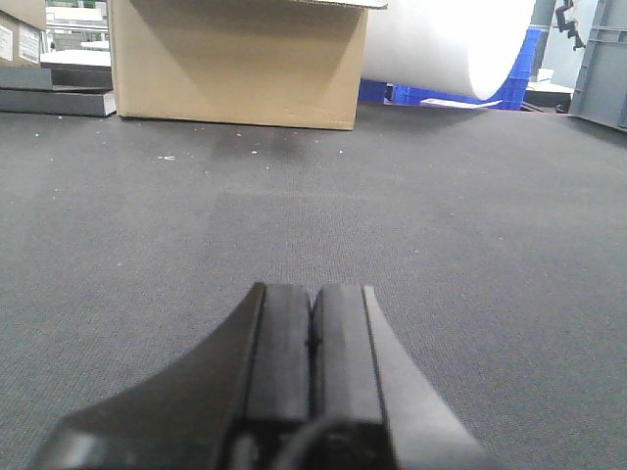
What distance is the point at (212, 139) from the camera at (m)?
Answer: 0.813 meters
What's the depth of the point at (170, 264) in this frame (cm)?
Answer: 41.5 centimeters
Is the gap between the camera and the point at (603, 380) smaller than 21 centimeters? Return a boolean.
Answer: False
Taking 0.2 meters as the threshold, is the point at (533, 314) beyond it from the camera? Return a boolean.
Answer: True
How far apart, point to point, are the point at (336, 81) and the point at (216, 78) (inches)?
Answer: 8.8 inches
